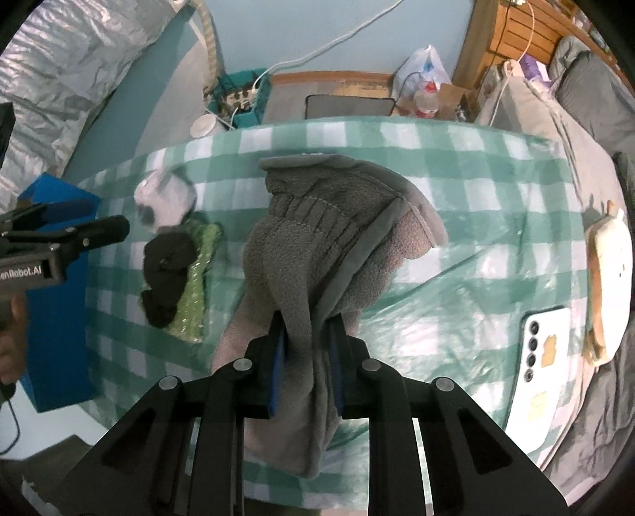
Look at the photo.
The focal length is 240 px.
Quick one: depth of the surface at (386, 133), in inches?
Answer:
7.7 inches
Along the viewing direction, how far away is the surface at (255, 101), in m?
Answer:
0.975 metres
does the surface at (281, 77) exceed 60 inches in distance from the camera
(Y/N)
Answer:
N
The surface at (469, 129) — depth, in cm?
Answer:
17.8 centimetres
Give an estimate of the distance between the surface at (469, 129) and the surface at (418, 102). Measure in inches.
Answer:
29.7 inches
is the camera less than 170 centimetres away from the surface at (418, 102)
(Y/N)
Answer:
Y
